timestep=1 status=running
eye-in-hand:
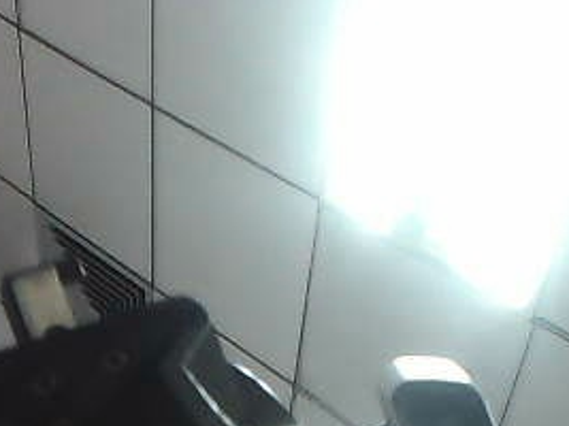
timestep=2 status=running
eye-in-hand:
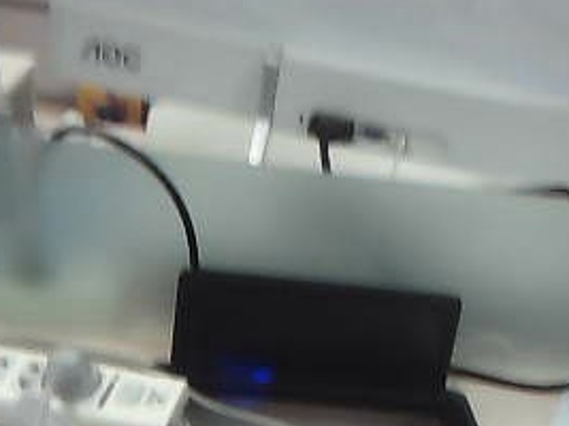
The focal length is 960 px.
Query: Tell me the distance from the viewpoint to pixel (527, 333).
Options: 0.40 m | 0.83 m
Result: 0.83 m
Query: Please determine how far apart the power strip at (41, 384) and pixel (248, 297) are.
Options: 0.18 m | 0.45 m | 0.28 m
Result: 0.18 m
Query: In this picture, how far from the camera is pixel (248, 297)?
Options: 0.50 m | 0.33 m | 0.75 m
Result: 0.75 m
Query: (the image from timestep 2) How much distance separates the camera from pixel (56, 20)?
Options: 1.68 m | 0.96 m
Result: 0.96 m
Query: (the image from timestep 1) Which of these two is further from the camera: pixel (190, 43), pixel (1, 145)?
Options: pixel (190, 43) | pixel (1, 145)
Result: pixel (1, 145)
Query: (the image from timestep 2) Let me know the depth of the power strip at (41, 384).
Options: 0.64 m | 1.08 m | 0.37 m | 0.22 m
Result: 0.64 m
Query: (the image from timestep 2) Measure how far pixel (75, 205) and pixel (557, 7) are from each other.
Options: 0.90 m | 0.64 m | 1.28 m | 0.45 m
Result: 0.45 m
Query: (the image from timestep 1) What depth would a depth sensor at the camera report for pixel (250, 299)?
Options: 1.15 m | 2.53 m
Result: 2.53 m
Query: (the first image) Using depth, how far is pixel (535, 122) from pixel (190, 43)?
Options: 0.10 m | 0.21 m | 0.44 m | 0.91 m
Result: 0.91 m
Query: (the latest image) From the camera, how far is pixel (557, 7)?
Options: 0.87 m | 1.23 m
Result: 0.87 m
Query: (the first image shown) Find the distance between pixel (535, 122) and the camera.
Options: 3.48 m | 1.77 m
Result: 1.77 m
